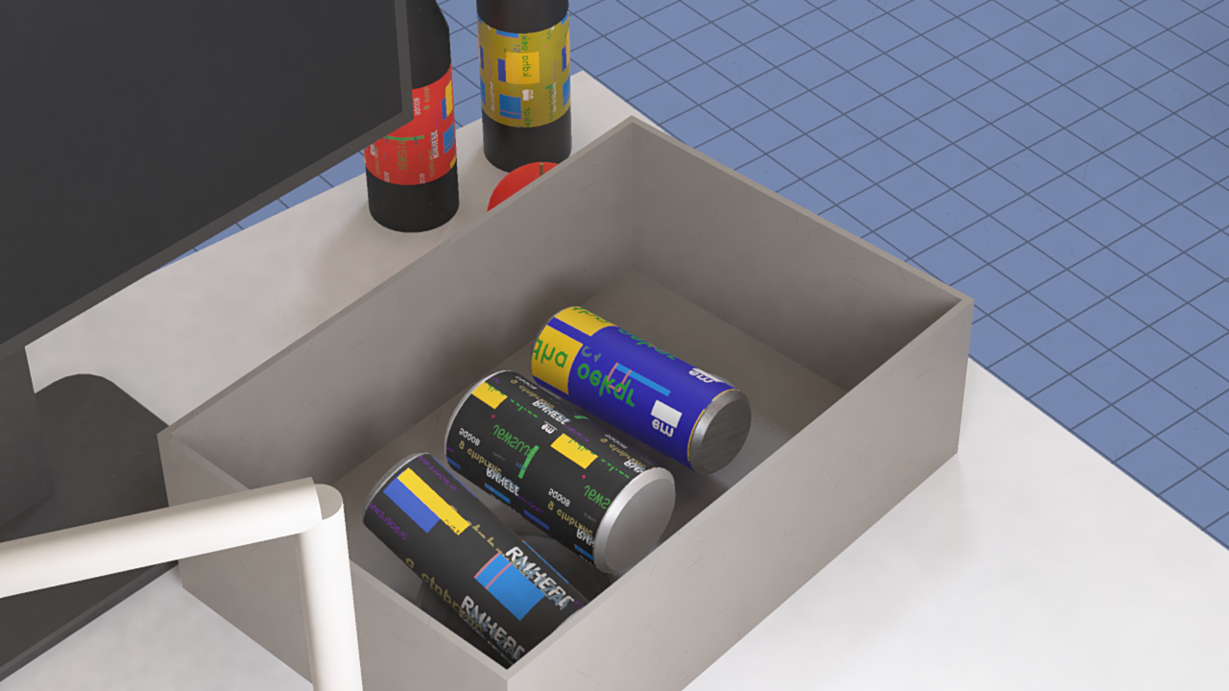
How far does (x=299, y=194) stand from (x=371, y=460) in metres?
1.196

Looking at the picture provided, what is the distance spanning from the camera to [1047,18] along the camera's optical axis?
9.700ft

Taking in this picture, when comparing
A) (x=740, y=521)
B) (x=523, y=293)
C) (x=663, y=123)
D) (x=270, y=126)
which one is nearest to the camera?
(x=740, y=521)

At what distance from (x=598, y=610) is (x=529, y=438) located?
0.158 metres

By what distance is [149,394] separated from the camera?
161.8 centimetres

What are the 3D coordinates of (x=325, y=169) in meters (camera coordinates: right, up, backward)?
(-0.170, 0.104, -1.566)

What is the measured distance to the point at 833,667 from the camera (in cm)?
145.1

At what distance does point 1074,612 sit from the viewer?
1.479 metres

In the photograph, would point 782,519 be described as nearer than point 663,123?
Yes

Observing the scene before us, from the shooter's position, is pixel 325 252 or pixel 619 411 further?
pixel 325 252

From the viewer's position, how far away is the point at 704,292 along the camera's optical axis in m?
1.660

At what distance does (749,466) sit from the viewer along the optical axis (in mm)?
1563

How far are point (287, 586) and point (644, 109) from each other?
149.6 cm

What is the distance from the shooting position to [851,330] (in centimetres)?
157.8

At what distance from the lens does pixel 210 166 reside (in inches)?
58.73

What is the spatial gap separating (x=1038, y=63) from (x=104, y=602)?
65.44 inches

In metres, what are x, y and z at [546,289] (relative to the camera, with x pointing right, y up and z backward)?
(-0.042, 0.035, -1.634)

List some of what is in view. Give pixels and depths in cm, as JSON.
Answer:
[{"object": "can", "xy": [640, 390], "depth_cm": 151.9}]
